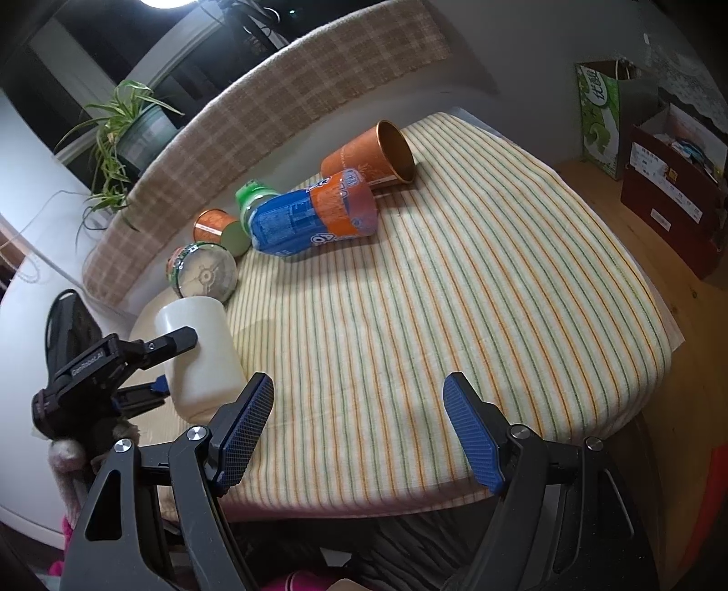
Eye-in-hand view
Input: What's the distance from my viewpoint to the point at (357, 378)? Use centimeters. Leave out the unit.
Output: 19.6
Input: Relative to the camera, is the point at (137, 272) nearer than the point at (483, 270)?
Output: No.
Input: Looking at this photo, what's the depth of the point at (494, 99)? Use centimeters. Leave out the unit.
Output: 35.7
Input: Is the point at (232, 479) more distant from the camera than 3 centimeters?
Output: Yes.
